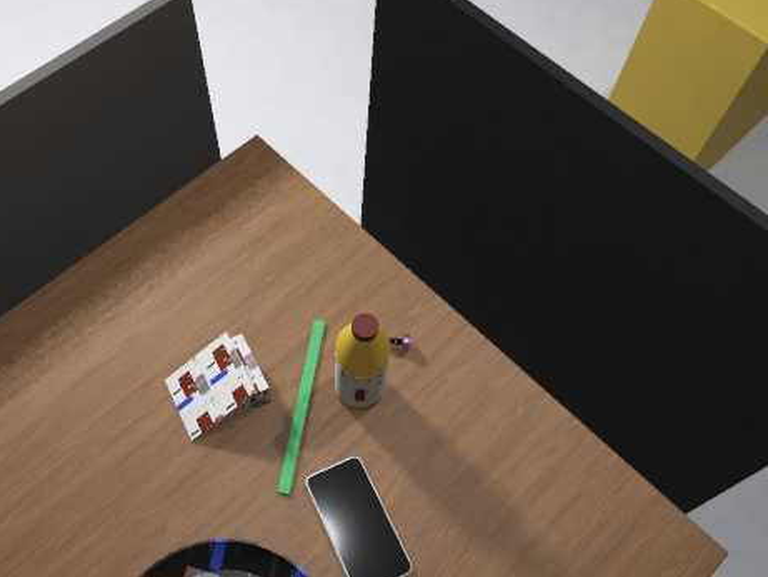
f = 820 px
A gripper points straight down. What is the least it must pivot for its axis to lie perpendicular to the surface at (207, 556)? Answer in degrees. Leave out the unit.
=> 32
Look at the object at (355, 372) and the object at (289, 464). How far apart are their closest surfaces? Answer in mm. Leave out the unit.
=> 29
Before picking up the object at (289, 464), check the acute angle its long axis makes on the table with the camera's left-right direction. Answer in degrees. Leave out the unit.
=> 81
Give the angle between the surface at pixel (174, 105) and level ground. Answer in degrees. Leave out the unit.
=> 90
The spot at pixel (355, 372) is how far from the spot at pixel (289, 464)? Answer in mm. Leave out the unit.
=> 163
